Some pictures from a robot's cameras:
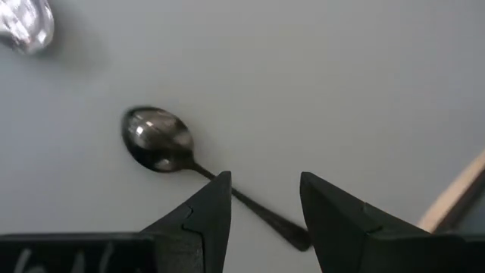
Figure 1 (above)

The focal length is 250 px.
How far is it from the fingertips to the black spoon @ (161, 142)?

about 8.7 centimeters

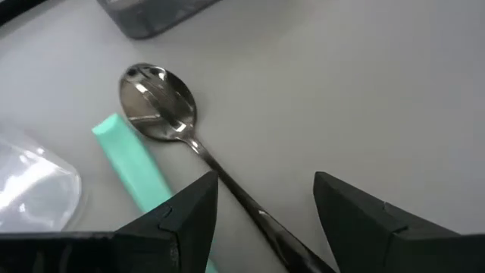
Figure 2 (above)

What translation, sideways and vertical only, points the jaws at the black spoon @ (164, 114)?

left by 5.6 centimeters, up by 2.1 centimeters

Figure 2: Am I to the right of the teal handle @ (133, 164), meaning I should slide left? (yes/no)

yes

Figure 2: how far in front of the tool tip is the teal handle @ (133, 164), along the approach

about 1.5 centimeters

